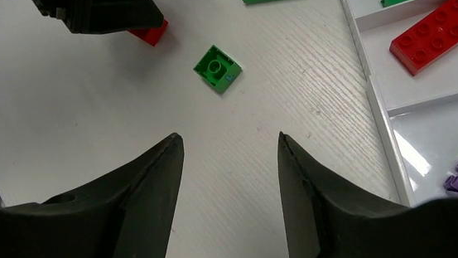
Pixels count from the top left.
<question>To move the small red studded plastic brick at (455,21) onto the spot of the square green brick at (216,67) by the shortest path, which way does it go in the image, left or right?
1. left 2. right</question>
<answer>1.</answer>
<question>With the gripper at the image centre, which of its sides is more likely to bump the white divided plastic tray at (434,113), right or left?
1. left 2. right</question>
<answer>2.</answer>
